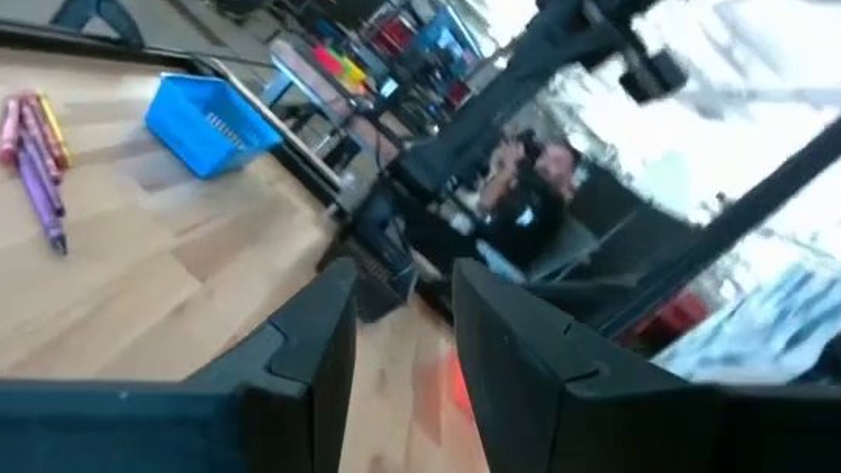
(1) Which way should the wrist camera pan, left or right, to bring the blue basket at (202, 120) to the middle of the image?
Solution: left
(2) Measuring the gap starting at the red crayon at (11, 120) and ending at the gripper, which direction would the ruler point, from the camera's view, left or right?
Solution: right
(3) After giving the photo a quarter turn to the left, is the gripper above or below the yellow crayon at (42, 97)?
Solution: above
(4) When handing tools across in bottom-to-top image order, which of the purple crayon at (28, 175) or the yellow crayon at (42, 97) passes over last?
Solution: the yellow crayon
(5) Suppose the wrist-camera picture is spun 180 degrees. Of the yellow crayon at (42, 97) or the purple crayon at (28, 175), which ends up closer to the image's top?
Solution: the purple crayon
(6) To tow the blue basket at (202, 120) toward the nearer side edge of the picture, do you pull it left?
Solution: yes
